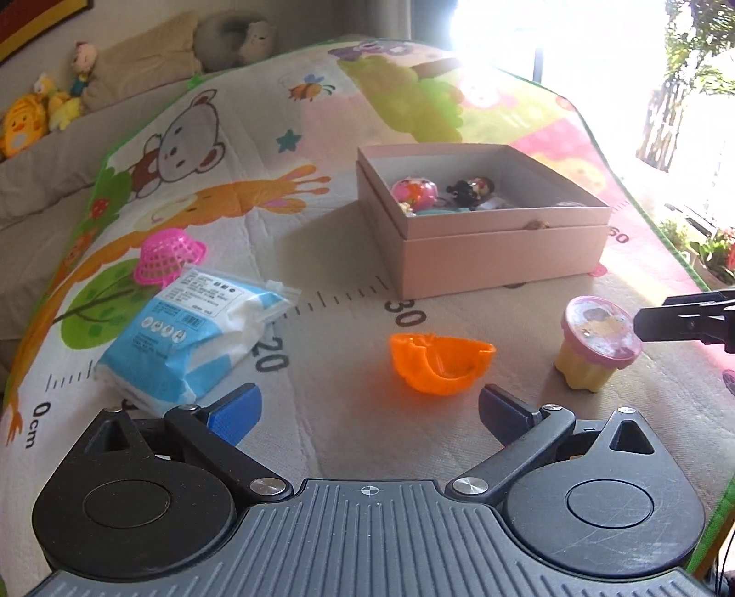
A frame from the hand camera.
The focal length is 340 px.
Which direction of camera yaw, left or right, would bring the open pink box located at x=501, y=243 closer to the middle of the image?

right

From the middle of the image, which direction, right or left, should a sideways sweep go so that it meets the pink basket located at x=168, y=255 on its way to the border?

left

